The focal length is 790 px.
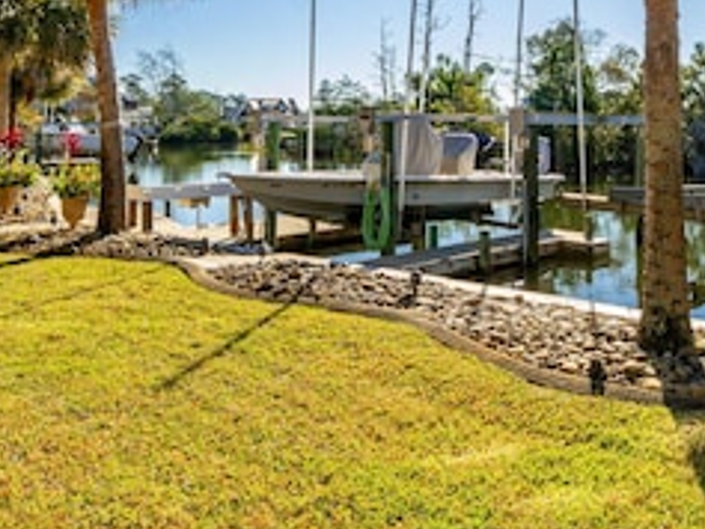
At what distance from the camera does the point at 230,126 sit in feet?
188

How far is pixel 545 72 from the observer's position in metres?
30.4

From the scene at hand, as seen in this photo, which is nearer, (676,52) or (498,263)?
(676,52)

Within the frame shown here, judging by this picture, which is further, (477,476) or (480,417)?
(480,417)

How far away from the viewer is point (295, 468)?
3779 millimetres

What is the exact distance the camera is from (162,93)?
68090 millimetres

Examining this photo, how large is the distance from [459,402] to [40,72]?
19.9 meters

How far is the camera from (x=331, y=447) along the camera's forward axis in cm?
401

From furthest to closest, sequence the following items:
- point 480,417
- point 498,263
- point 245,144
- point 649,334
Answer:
point 245,144
point 498,263
point 649,334
point 480,417

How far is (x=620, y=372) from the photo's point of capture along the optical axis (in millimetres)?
4894

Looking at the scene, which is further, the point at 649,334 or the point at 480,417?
the point at 649,334

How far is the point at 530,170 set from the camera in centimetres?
1144

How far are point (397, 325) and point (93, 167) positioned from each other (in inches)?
318

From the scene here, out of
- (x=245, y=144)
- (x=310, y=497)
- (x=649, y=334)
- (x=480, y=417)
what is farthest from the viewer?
(x=245, y=144)

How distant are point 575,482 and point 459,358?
6.43 ft

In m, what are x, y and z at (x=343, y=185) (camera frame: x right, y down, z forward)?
(-0.06, -1.28, 12.26)

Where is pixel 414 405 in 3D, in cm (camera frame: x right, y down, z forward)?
(38, 75, 456)

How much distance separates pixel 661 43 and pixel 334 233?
9.83m

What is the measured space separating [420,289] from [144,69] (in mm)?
68251

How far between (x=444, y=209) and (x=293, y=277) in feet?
20.2

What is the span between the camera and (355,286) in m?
7.63

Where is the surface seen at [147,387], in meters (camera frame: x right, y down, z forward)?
(-1.13, 0.66, 4.99)

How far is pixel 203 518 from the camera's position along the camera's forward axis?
3.34 m
